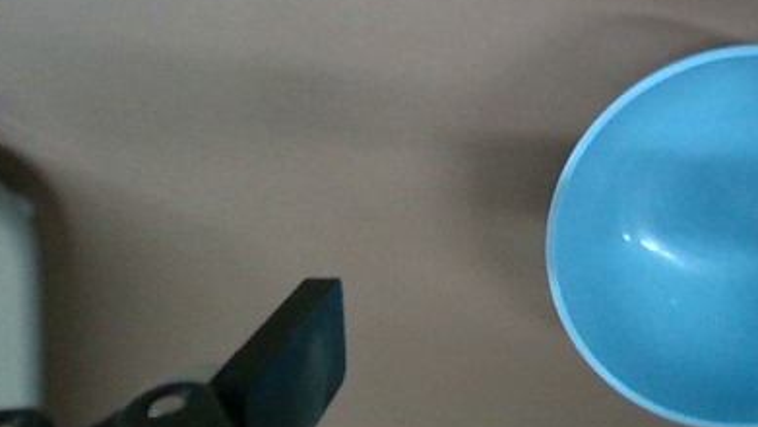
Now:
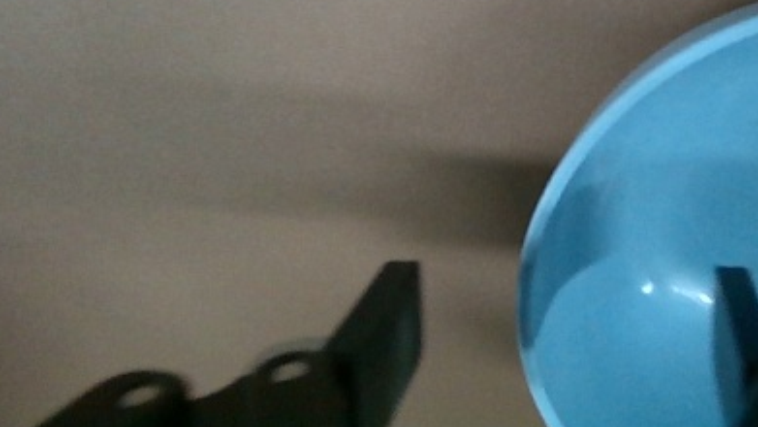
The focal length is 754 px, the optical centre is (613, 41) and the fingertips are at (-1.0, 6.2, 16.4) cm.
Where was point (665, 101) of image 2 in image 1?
[641, 110]
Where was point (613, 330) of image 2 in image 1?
[605, 263]
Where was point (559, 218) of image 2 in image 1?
[571, 190]
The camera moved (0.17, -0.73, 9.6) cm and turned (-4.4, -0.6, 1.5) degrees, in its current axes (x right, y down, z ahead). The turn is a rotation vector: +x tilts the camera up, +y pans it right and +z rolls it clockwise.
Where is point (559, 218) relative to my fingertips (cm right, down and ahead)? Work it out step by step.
Match in image 1: (571, 190)
Lens distortion: small
Corrected for the turn = (571, 190) rotated by (4.4, 0.6, -1.5) degrees = (582, 131)
Shift in y = 131 − 218 = -87 px
Pixels from centre = 131 − 41 = 90 px
Depth = (focal length × move down − pixels from centre × move ahead) / shift = (754 × (-0.73) − 90 × 9.6) / (-87) = (-550.42 − 864) / (-87) = -1414.42 / (-87) = 16.3 cm
Right of the camera = (x − centre x) × depth / focal length = (559 − 613) × 16.3 / 754 = -1.2 cm
Down from the camera = (y − centre y) × depth / focal length = (218 − 41) × 16.3 / 754 = 3.8 cm
Offset = (right, down, depth) − fingertips = (-1.2, 3.8, 16.3) − (-1.0, 6.2, 16.4) = (-0.2, -2.4, -0.1) cm
Between the fingers? no
